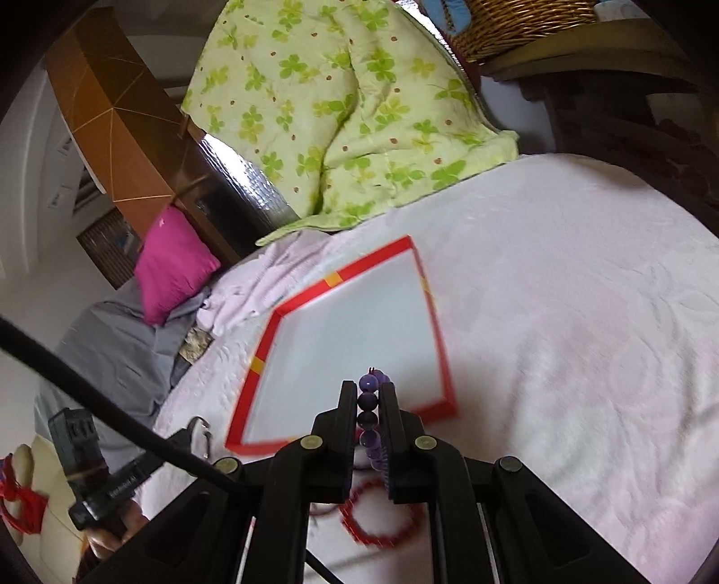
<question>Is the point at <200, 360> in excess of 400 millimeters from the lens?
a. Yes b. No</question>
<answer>a</answer>
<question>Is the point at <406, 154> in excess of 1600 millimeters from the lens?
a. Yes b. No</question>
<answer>b</answer>
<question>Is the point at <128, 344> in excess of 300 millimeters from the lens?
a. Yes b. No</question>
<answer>a</answer>
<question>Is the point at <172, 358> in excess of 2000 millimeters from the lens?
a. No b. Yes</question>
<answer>a</answer>
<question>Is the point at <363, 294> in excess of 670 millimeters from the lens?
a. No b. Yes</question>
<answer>a</answer>
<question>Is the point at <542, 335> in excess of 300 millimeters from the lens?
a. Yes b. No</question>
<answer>b</answer>
